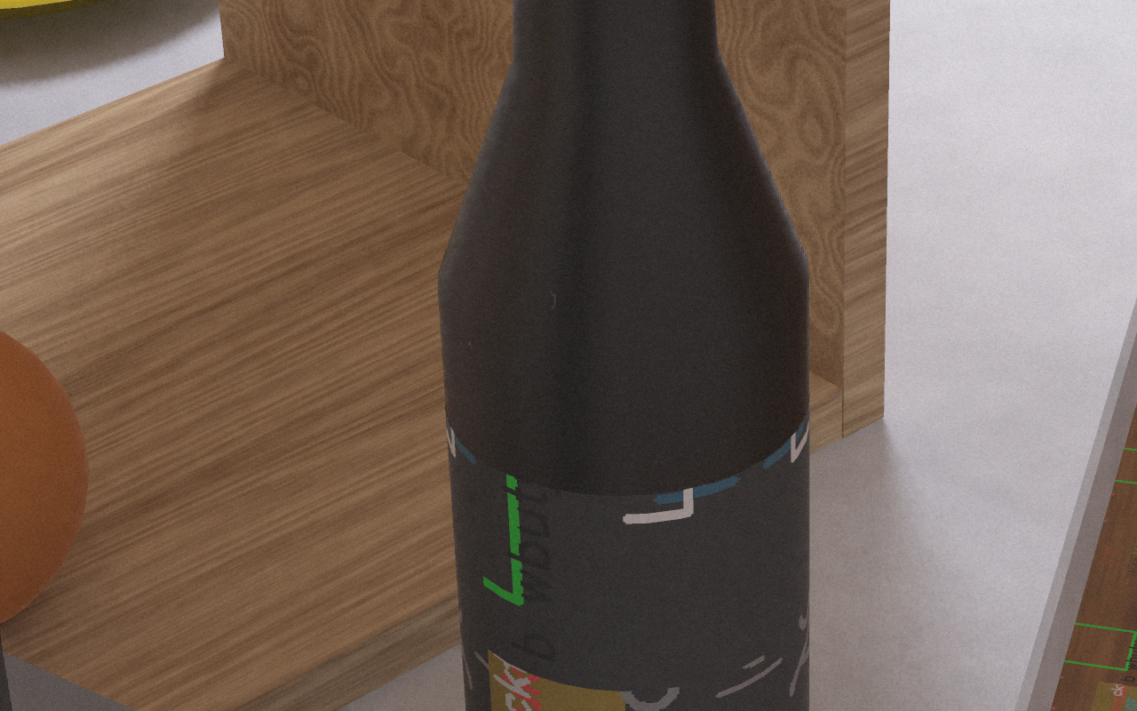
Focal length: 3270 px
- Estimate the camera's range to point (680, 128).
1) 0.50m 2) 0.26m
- 1)
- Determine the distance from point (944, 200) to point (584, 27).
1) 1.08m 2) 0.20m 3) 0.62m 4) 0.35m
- 4)
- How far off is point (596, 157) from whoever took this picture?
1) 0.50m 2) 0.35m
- 1)
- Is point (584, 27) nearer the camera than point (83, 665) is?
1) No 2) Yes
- 2)
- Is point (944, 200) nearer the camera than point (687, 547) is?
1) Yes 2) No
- 2)
